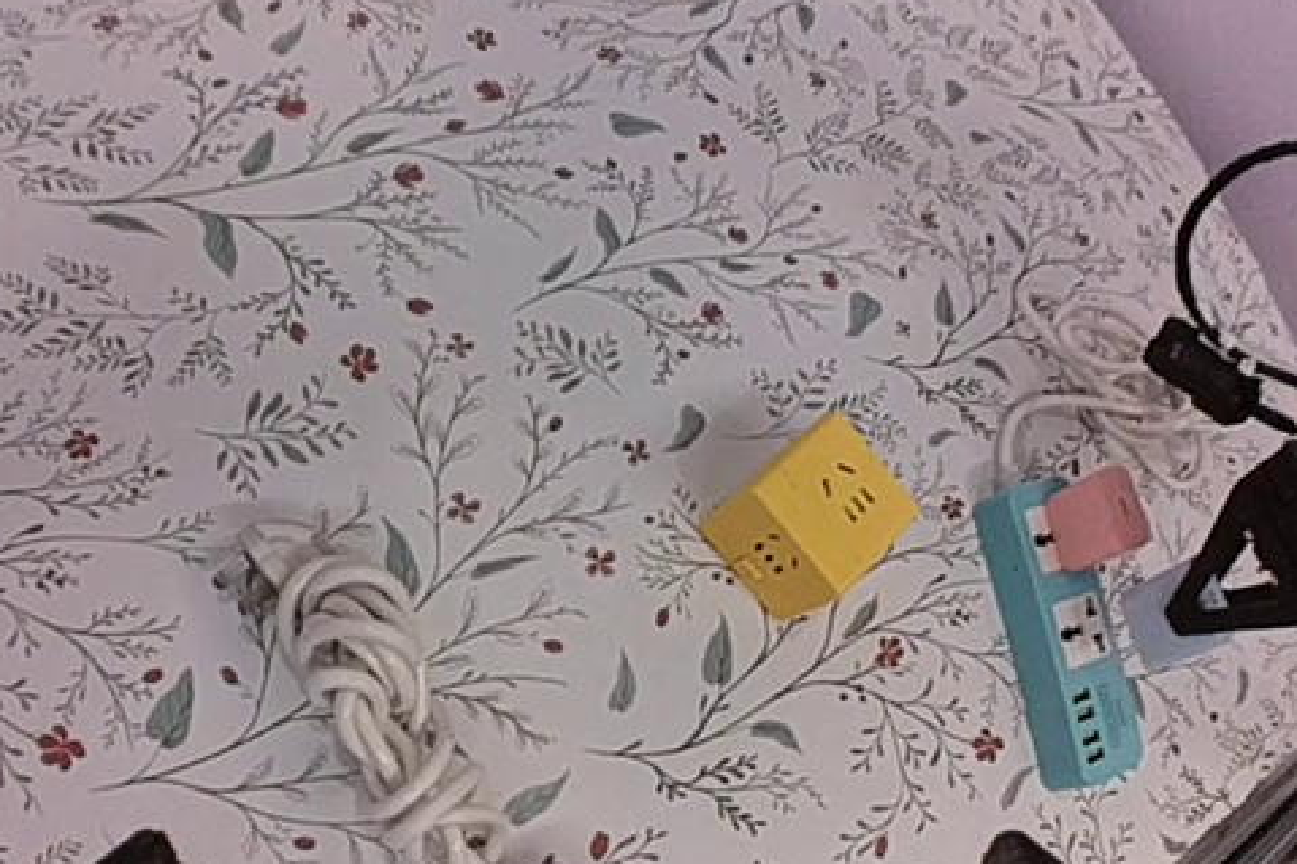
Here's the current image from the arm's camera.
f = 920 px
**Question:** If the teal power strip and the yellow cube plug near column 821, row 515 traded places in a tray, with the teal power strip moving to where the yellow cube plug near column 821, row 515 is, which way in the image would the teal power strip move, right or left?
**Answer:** left

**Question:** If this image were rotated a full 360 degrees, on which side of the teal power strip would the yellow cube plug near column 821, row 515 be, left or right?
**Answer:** left

